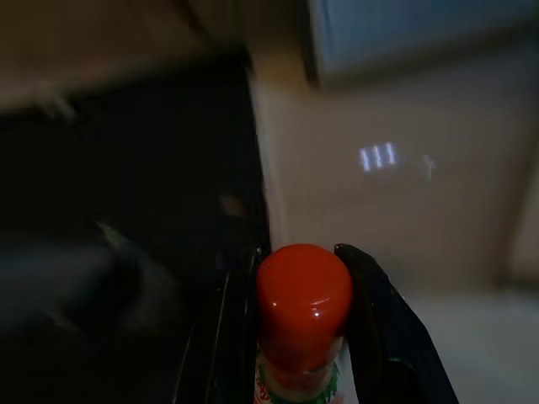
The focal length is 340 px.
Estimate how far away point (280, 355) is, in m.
0.083
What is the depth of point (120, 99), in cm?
84.8
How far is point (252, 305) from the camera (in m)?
0.074
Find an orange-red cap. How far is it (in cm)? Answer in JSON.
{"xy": [304, 284], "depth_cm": 7.9}
